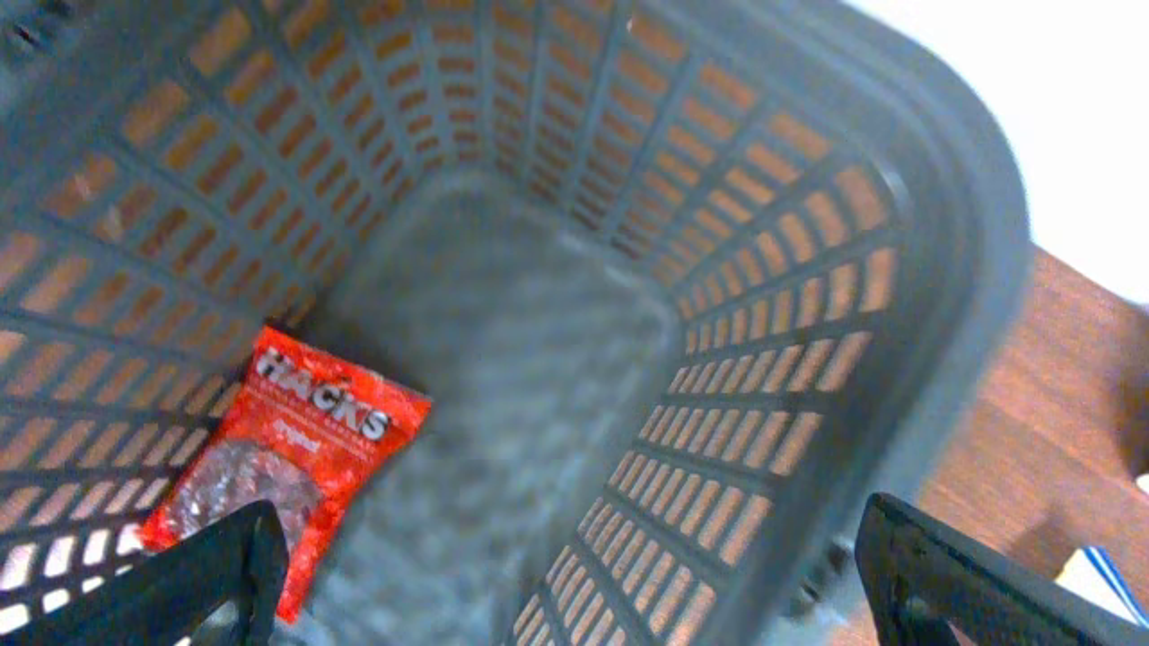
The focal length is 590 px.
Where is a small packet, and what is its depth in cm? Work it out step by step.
Pixel: (316, 422)
Edges: (219, 430), (346, 509)
Size in the image = sqrt((346 - 219)^2 + (509 - 430)^2) = 150 px
True size ≈ 9.0 cm
Depth = focal length * true size / size in the image = 590 * 9.0 / 150 = 35.4 cm
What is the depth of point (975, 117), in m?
0.185
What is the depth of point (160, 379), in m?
0.302
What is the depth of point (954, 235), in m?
0.187
